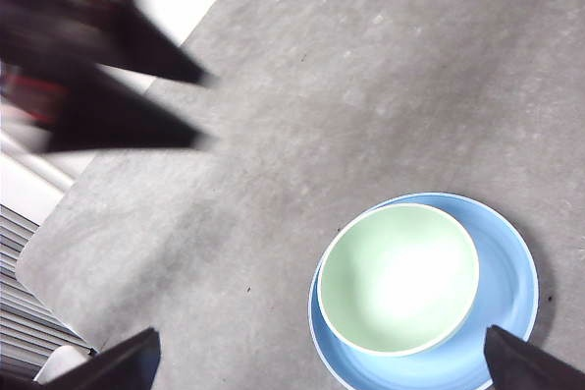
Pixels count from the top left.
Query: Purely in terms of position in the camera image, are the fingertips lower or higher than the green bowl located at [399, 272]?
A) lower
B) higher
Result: A)
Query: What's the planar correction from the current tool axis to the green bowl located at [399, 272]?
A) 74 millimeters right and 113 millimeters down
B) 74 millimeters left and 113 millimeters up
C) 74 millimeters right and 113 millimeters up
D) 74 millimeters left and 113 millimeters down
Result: A)
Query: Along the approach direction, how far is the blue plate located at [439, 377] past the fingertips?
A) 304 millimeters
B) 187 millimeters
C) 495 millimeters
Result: B)
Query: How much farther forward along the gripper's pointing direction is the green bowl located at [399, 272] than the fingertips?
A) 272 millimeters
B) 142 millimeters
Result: A)
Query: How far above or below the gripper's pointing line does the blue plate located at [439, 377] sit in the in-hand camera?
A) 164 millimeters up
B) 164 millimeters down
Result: B)
